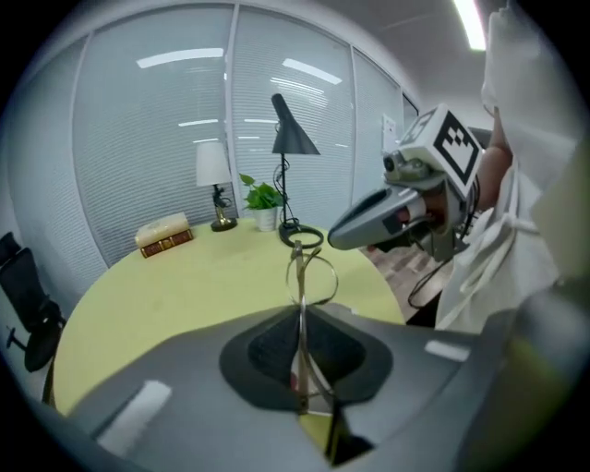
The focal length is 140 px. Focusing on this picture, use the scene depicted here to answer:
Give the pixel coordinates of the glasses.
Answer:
(309, 273)

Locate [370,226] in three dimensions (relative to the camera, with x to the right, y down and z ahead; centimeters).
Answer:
(7.4, -0.9, 12.5)

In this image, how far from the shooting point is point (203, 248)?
455 millimetres

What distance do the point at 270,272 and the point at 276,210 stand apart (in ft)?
0.949

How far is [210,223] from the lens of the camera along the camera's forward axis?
70.7 cm

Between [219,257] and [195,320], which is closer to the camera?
[195,320]

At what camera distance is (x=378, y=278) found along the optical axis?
300mm

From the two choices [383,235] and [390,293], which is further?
[390,293]

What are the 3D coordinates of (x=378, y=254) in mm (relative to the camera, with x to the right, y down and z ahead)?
(1157, 258, 1759)

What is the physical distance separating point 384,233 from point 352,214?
5.4cm

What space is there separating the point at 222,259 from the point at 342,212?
1.230 metres

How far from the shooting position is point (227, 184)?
0.787 metres

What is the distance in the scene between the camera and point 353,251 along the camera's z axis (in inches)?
16.30

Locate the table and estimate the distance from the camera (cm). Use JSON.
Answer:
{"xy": [174, 277], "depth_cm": 30.8}

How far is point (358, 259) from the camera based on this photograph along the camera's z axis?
1.241ft

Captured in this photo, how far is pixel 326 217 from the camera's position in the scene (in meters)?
1.274

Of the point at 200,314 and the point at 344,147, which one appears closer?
the point at 200,314

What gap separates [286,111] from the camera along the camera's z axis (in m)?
0.350

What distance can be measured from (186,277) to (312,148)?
1.613ft
